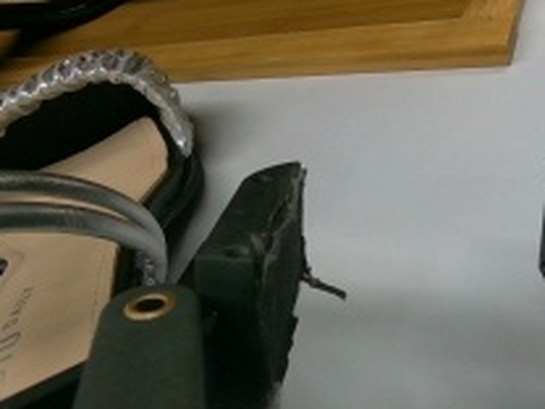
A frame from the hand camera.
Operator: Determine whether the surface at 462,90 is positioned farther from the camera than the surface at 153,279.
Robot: yep
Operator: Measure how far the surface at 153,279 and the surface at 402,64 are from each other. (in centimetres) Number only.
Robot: 13.7
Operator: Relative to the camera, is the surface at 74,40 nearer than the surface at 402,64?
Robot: nope
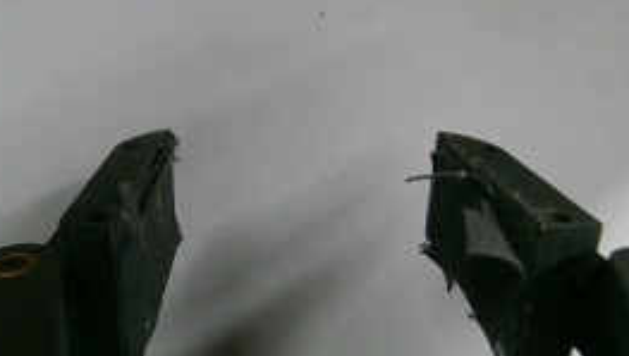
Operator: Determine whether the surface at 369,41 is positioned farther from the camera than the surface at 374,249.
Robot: yep
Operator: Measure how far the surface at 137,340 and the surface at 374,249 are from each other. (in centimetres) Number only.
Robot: 7.6
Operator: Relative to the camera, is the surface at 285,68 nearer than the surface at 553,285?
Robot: nope
